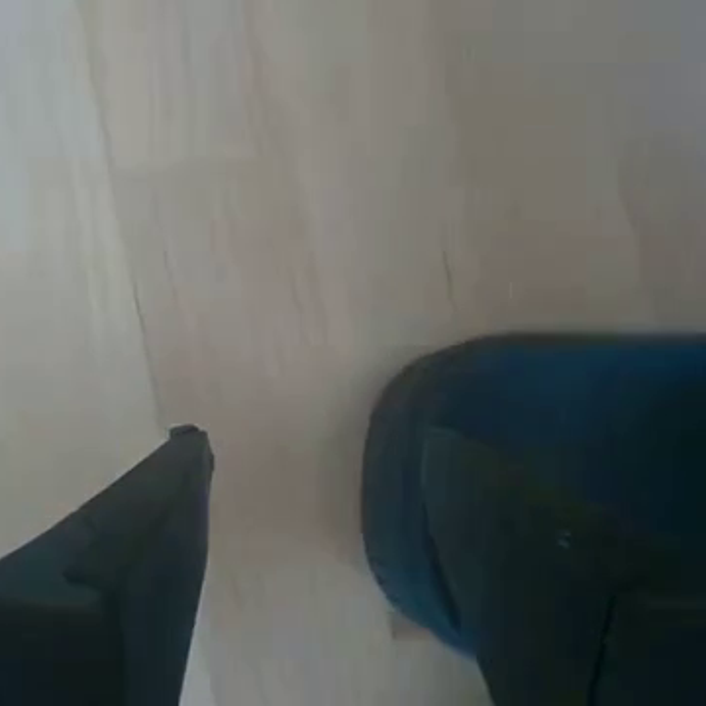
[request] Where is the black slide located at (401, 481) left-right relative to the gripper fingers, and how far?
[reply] For the black slide located at (401, 481): 2.2 cm right.
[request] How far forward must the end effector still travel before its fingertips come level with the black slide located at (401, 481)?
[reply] Around 3.6 cm forward.
